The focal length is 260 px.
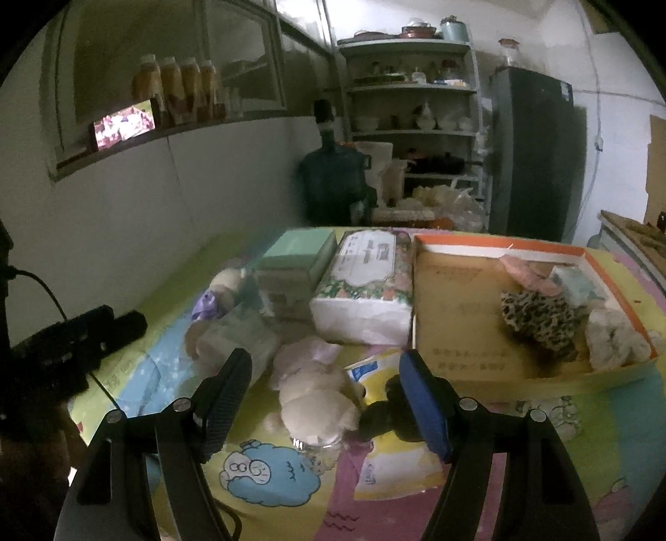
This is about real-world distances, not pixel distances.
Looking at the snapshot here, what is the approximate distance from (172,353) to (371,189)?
1.17 metres

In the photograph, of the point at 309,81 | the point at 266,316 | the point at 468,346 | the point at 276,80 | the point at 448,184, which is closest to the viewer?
the point at 468,346

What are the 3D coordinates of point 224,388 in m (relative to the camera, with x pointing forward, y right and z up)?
(0.083, -0.038, -0.038)

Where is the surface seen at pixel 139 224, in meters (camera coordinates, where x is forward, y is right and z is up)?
(0.350, -0.329, 0.106)

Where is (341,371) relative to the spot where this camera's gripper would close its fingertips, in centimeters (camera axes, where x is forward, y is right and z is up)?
(5.9, 1.0, -3.0)

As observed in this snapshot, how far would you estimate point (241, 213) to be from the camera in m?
0.64

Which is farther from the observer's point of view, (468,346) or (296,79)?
(296,79)

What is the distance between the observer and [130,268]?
0.34 meters

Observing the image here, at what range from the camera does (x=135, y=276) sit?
1.151ft

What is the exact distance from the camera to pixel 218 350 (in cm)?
18.1

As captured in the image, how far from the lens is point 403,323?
0.20 metres

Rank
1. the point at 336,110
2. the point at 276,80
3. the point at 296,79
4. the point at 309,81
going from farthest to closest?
the point at 336,110, the point at 309,81, the point at 296,79, the point at 276,80

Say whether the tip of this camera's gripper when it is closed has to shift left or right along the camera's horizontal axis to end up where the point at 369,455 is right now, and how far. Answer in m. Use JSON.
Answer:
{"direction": "right", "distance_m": 0.024}

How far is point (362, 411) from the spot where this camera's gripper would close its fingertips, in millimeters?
55

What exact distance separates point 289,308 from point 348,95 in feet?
6.19

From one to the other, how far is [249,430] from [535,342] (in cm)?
26.9

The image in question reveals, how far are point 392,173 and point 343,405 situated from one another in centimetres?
132.9

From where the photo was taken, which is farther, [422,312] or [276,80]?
[276,80]

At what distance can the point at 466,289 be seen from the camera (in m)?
0.26

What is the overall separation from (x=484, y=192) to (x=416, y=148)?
0.67 metres

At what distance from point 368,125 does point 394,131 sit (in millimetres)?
198

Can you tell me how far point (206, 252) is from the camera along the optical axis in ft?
1.57

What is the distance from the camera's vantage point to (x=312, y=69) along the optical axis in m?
1.28

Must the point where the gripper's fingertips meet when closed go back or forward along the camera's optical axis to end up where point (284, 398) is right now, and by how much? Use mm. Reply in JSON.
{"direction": "forward", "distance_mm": 36}

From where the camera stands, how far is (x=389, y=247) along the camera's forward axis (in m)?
0.26

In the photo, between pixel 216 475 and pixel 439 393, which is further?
pixel 216 475

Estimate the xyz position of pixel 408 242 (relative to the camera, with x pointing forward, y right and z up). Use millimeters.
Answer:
(277, 91, 47)
